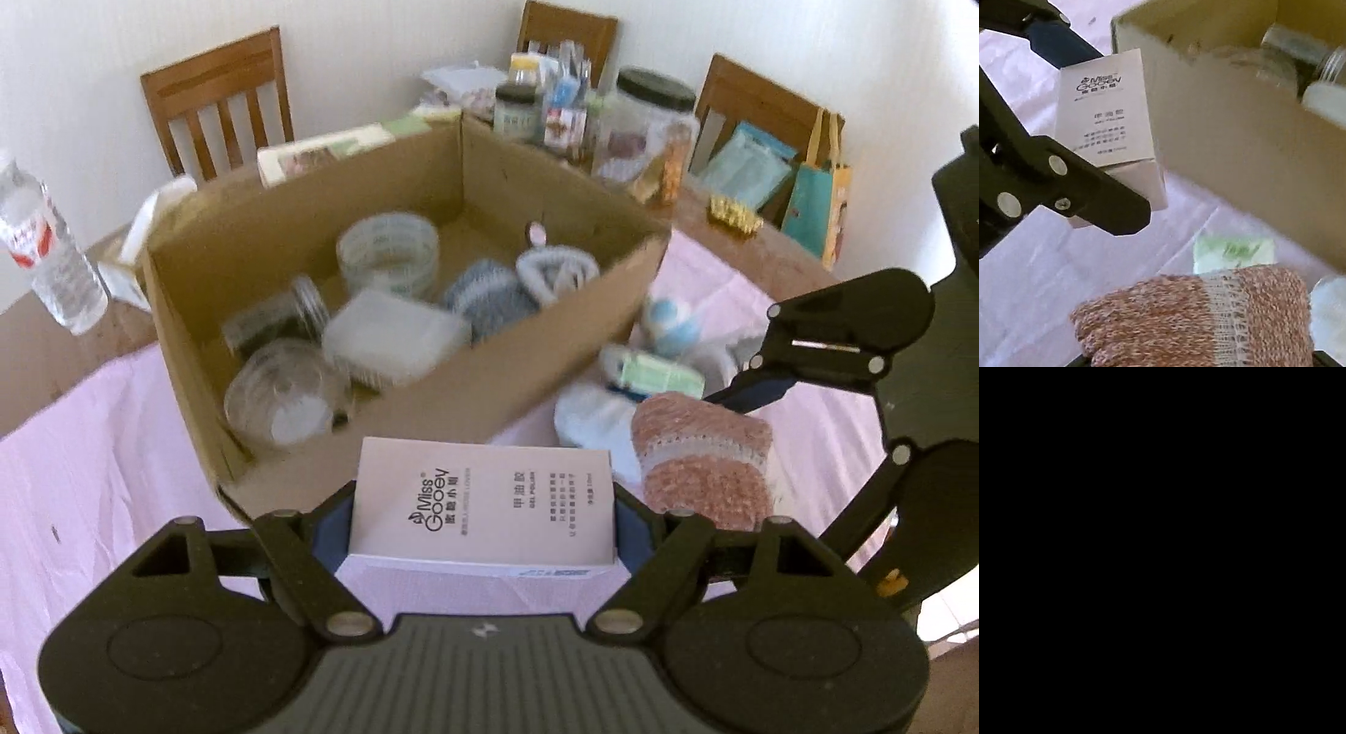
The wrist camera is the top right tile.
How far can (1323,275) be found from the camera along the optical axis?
262 millimetres

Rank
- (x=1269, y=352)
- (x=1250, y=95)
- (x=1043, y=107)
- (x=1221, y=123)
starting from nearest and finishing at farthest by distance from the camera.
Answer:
(x=1269, y=352)
(x=1250, y=95)
(x=1221, y=123)
(x=1043, y=107)

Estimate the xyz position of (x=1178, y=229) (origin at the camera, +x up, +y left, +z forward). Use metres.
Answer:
(-0.031, -0.010, 0.290)

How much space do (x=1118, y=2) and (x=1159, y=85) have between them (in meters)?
0.31

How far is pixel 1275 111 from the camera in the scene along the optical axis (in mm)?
219

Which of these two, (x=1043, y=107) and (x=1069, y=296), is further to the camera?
(x=1043, y=107)

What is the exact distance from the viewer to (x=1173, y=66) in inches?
9.98

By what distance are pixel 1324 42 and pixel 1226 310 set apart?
365mm

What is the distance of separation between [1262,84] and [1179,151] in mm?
108

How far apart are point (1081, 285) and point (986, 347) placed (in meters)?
0.07

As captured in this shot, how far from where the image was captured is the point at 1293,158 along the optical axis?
232 mm

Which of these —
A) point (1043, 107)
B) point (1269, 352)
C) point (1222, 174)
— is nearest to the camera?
point (1269, 352)

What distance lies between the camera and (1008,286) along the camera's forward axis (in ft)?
0.89

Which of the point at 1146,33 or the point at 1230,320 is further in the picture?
the point at 1146,33

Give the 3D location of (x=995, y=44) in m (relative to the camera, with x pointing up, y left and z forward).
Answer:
(0.176, 0.205, 0.483)

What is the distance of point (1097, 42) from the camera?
1.509 feet

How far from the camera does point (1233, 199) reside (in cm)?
30.2

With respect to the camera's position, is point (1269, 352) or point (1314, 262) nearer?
point (1269, 352)

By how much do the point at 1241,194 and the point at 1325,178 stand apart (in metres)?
0.08

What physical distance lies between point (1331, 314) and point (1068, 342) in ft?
0.51

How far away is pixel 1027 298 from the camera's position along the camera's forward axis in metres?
0.26

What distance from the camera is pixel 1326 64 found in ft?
1.11

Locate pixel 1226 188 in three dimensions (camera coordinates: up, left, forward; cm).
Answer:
(-0.3, -4.4, 29.8)
